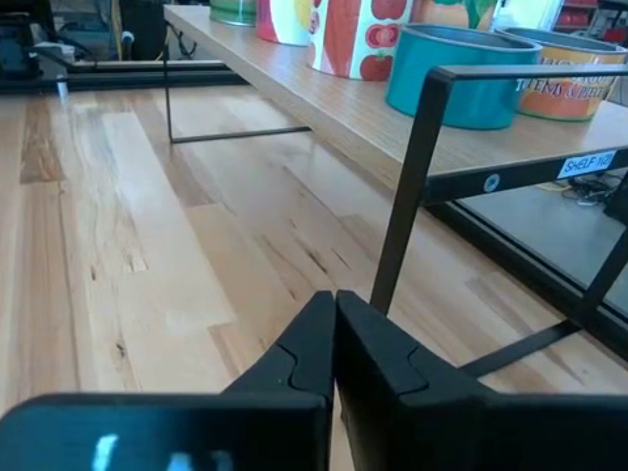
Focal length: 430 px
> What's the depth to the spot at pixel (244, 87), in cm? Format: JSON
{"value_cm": 71.6}
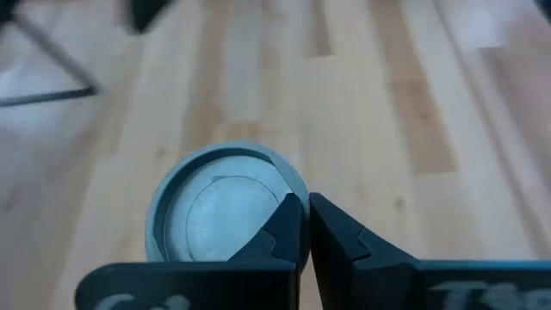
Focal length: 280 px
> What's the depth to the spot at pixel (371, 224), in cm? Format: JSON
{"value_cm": 22.6}
